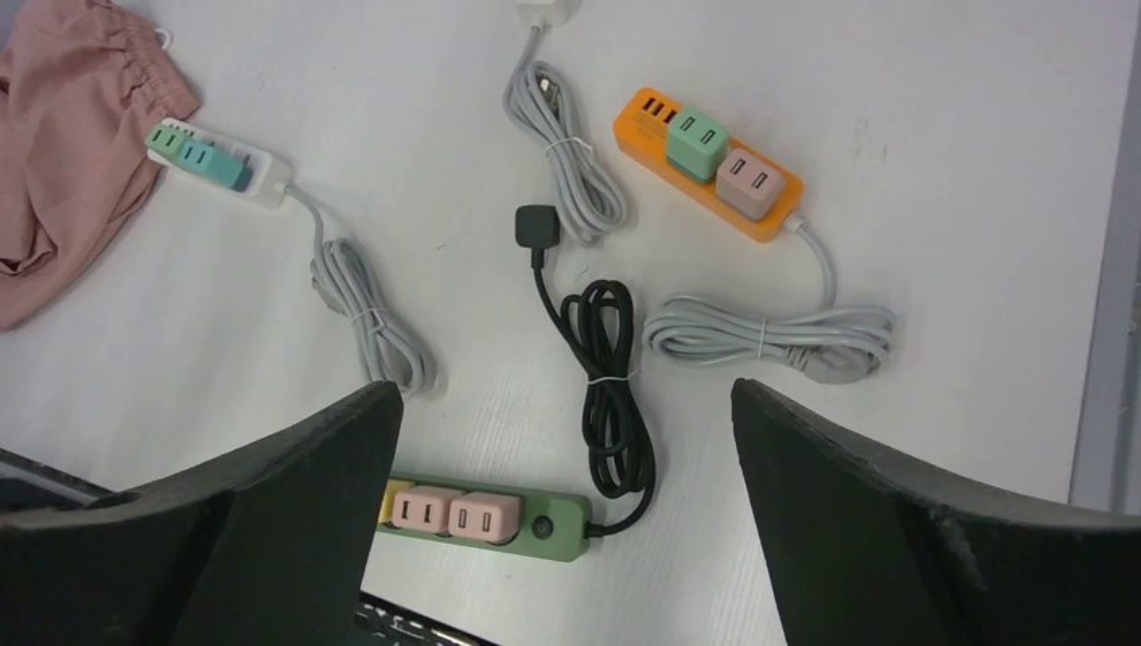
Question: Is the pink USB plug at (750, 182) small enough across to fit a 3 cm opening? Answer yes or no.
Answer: no

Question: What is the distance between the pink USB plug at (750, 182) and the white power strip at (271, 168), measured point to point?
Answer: ~45 cm

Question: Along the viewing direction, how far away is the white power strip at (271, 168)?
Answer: ~57 cm

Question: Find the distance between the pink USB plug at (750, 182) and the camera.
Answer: ~40 cm

